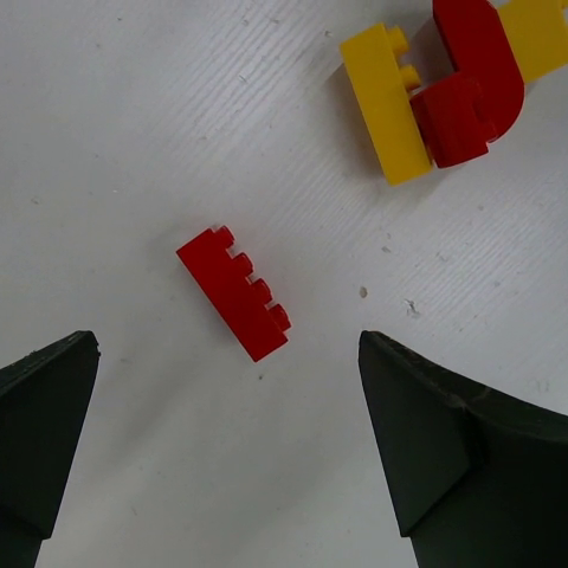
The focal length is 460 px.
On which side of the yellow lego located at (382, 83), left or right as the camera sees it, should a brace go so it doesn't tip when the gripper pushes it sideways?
right
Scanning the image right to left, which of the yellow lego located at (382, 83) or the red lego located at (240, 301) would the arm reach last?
the red lego
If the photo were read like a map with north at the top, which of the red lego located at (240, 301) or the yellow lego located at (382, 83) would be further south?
the red lego
